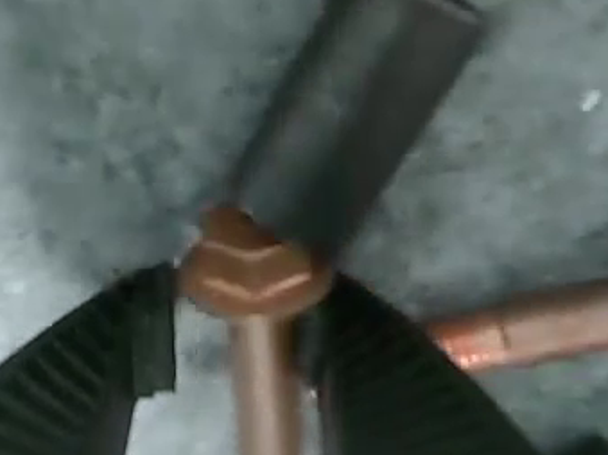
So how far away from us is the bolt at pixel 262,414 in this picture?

The camera is 0.122 m from the bolt at pixel 262,414.

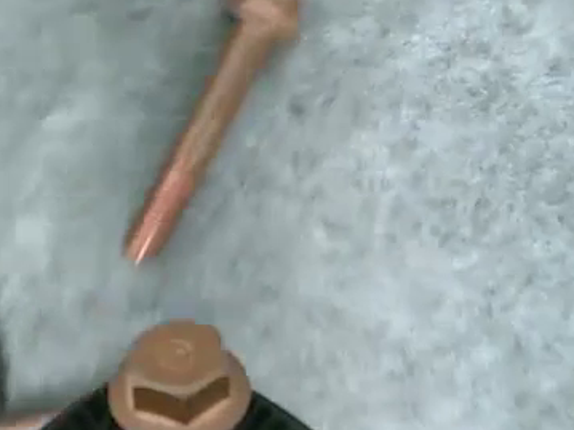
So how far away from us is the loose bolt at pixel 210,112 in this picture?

The camera is 0.174 m from the loose bolt at pixel 210,112.

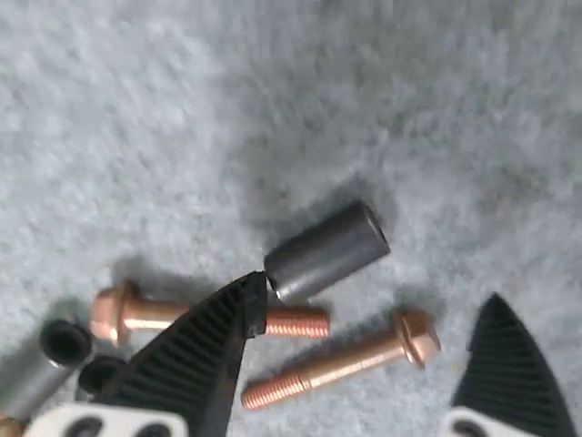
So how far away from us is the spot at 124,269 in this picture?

The camera is 0.137 m from the spot at 124,269.

